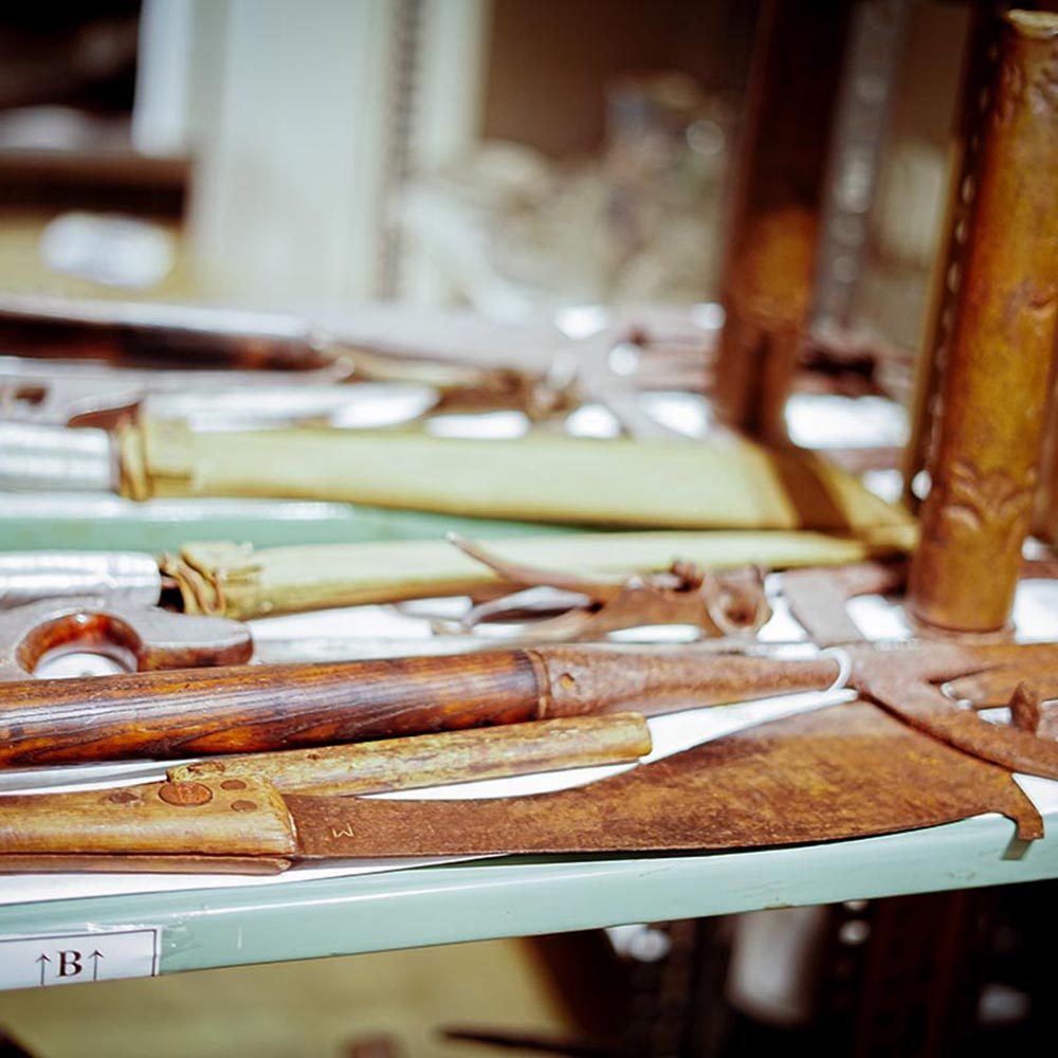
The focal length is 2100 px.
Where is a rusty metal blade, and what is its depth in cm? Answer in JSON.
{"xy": [697, 798], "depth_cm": 89.1}
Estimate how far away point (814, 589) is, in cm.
110.9
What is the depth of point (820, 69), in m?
1.325
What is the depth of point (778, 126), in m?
1.333
